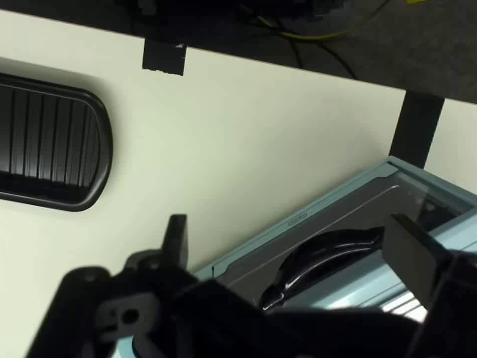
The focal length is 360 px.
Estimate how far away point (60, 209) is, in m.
0.46
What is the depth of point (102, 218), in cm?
49.5
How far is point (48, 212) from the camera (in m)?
0.49
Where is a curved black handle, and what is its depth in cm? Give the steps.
Position in the image: (336, 247)
Opposite edges: (306, 240), (327, 276)
Apparent size = √((327 - 306)² + (276 - 240)²) = 42 px
Physical size ≈ 3.7 cm
Depth = focal length × physical size / apparent size = 360 × 3.7 / 42 = 31.7 cm
